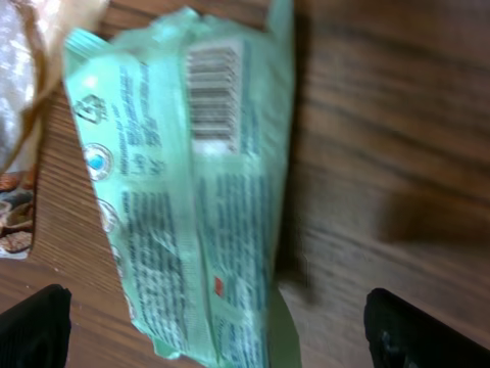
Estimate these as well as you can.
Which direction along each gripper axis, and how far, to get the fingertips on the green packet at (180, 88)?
left: 1.3 cm, up: 5.7 cm, forward: 2.3 cm
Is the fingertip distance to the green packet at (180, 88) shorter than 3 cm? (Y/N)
N
